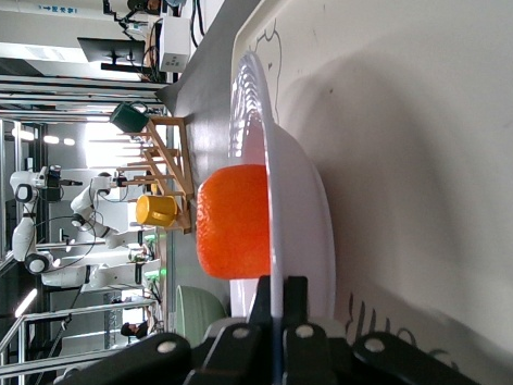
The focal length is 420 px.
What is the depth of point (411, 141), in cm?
15.2
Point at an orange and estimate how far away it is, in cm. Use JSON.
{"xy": [232, 216], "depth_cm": 21.0}
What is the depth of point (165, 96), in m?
1.355
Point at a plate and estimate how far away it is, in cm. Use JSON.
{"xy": [302, 248], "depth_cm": 16.2}
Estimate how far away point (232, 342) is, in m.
0.115
